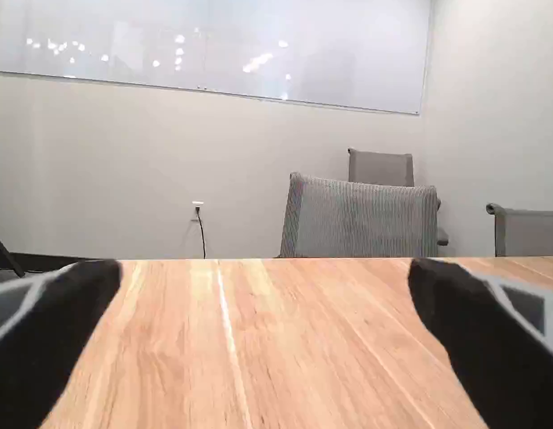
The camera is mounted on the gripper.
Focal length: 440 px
Between the spot at pixel (177,131) and the spot at pixel (433,398), the one more in the foreground is the spot at pixel (433,398).
Relative to the camera, the spot at pixel (230,54) sits at a depth of 2.63m.
The spot at pixel (433,398) lies at a distance from the spot at pixel (177,131) of about 2.40m.
The distance from the camera to the spot at pixel (174,96) comes out to 2.63m.
The z-distance from the camera to the spot at pixel (449,162) is 2.63m.
The photo places the spot at pixel (340,61) at a depth of 2.76m.
Along the camera's viewing axis, the spot at pixel (295,72) is 2.73m out.
